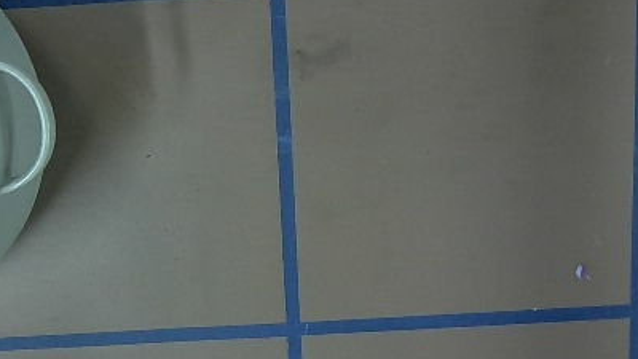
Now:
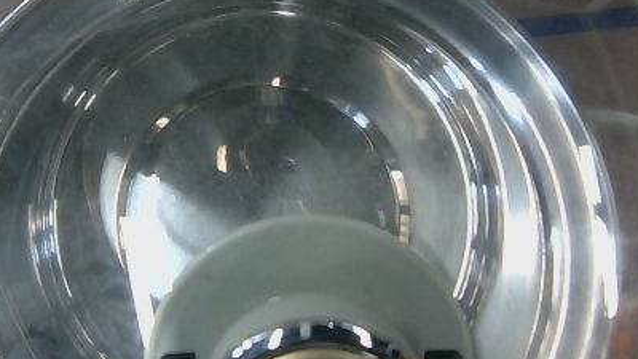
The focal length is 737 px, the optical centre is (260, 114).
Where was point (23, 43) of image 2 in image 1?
out of view
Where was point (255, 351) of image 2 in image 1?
out of view
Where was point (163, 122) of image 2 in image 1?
out of view
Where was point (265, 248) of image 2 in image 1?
out of view
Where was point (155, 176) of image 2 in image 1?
out of view
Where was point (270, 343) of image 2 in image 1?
out of view
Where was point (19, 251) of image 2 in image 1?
out of view
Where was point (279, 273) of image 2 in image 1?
out of view
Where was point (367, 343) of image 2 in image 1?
out of view
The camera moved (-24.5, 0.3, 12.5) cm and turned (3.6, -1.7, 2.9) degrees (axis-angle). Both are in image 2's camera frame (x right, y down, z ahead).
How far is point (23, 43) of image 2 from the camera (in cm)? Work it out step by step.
Match in image 1: out of view, so can't triangulate
Depth: about 22.6 cm
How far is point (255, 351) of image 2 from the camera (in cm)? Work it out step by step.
Match in image 1: out of view, so can't triangulate
Depth: about 13.7 cm
